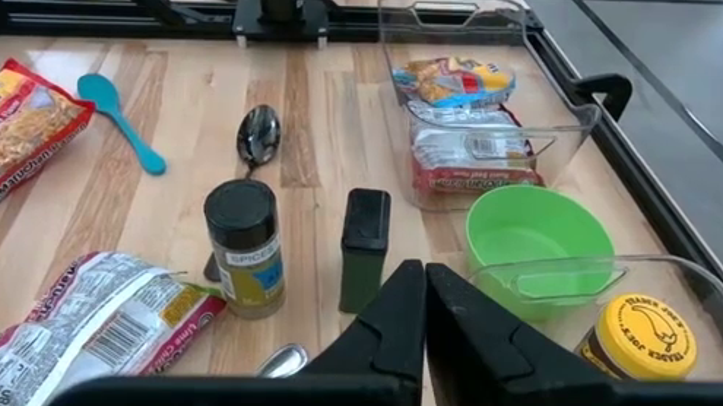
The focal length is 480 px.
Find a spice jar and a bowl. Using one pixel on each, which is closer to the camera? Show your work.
Spice jar: at (240, 208), depth ≈ 29.2 cm
Bowl: at (529, 225), depth ≈ 43.5 cm
Comparison: 29.2 < 43.5
Closer: spice jar
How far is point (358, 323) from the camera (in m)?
0.074
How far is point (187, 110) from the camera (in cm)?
53.0
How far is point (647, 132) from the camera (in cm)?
217.3
